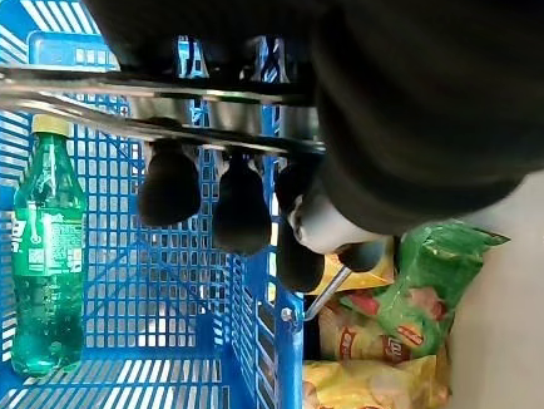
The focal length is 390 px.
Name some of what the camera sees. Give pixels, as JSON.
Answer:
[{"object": "green drink bottle", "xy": [47, 255]}]

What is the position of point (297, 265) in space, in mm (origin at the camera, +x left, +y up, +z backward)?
(-9, -21, -132)

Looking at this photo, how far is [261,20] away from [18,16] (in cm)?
39.4

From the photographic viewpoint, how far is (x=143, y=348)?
15.74 inches

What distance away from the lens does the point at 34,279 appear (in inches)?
11.18

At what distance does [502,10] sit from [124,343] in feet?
1.42

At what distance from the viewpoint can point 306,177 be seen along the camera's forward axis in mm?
133

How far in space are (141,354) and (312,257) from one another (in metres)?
0.32

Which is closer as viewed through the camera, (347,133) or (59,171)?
(347,133)

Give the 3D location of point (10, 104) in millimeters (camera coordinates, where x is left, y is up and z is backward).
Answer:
(65, 25, -97)

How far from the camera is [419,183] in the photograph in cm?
6.5

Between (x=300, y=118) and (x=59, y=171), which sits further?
(x=59, y=171)

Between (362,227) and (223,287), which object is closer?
(362,227)

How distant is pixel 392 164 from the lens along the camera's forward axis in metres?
0.06

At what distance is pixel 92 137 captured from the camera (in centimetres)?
41.1

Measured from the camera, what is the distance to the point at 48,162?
295 millimetres

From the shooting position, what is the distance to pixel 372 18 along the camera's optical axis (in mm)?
53
